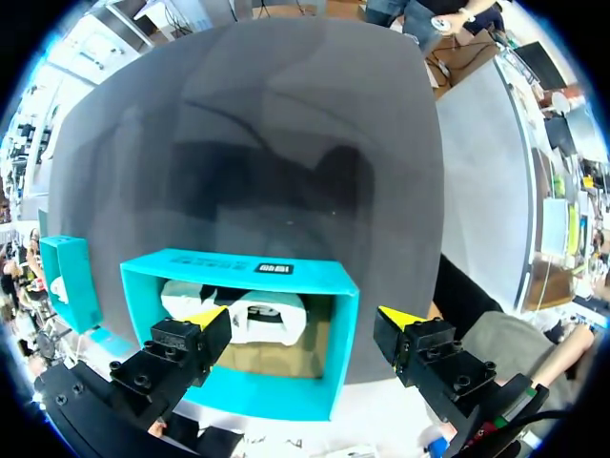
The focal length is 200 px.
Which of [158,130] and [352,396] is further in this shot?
[352,396]

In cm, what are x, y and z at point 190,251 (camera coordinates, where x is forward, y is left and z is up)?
(35.8, 22.7, -3.6)

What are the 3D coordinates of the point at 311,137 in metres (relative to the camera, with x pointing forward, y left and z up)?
(0.345, -0.014, 0.177)

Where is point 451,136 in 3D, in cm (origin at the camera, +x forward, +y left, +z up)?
(77.8, -79.6, 52.0)

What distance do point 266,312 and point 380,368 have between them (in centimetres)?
33.9

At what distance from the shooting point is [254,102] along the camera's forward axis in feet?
1.10

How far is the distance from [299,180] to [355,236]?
0.14m

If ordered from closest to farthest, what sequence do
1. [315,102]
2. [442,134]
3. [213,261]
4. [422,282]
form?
[213,261], [315,102], [422,282], [442,134]

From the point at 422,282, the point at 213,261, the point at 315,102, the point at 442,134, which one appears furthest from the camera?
the point at 442,134

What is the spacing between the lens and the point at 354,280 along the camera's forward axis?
1.223ft

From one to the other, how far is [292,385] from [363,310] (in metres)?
0.24

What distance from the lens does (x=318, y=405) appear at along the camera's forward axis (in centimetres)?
30.4

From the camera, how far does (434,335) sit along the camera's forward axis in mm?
64

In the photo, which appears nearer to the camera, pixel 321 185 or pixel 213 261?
pixel 213 261

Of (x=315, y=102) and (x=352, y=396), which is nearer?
(x=315, y=102)

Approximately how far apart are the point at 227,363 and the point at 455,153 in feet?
4.21

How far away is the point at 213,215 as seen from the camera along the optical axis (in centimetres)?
35.9

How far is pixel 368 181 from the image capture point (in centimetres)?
35.4

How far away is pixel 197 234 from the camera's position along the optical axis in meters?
0.36

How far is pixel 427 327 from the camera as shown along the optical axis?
71mm

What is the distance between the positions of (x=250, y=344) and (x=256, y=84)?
0.56m

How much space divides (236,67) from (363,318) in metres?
0.62

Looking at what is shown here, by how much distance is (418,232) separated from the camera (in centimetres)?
36.4
